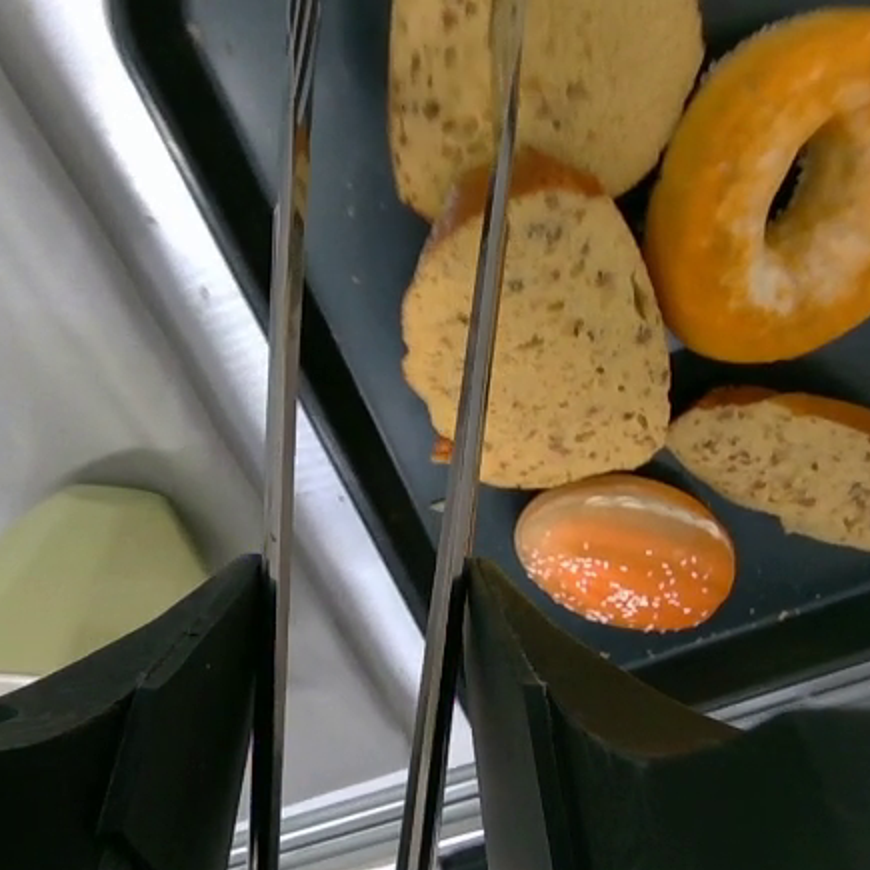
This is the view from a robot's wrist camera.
> From the camera's view, a person staring at the sesame bun @ column 627, row 551 hears 'look at the tan bread slice @ column 849, row 475'. Which way do they turn, right or left?
Right
> If the aim is to nudge the sesame bun @ column 627, row 551 so it ends up nearer the tan bread slice @ column 849, row 475, should the gripper contact the sesame bun @ column 627, row 551 on its left or right side from the camera's perspective?
Left
